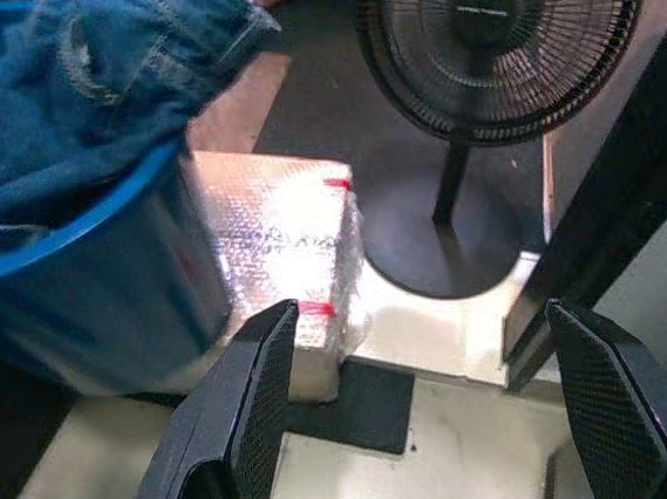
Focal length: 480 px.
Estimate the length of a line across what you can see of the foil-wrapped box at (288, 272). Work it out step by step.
Physical span ~ 37.4 cm
Endpoints: (267, 156), (311, 399)
Apparent span = sqrt((311 - 267)**2 + (399 - 156)**2) = 247 px
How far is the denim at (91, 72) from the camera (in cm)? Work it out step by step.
Physical span ~ 11.1 cm
Endpoints: (33, 10), (156, 142)
Apparent span = sqrt((156 - 33)**2 + (142 - 10)**2) = 180 px
Depth = focal length * physical span / apparent span = 480 * 11.1 / 180 = 29.6 cm
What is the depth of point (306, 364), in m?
0.599
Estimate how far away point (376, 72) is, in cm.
59.5
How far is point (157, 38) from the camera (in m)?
0.283
